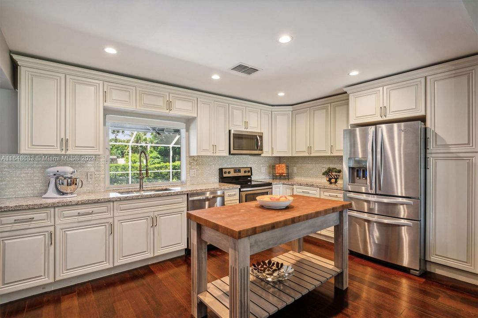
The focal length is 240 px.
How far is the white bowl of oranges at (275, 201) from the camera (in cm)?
216.4
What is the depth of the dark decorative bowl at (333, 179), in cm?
417.2
